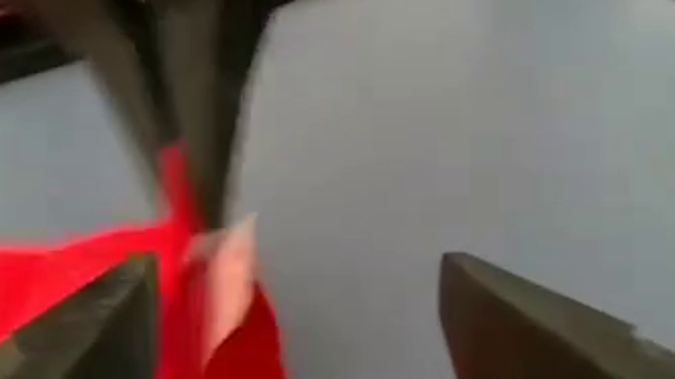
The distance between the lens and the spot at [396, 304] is 8.9 in.
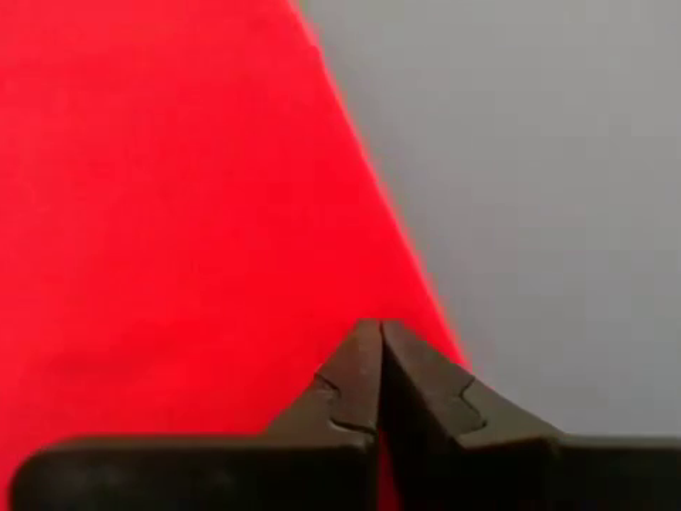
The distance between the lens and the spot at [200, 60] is 7.0 in.
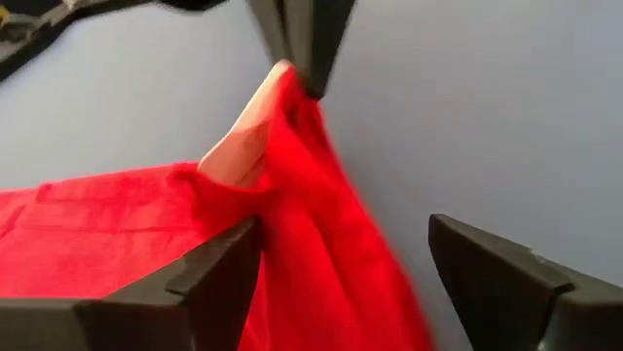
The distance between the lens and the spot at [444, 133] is 6.7 in.
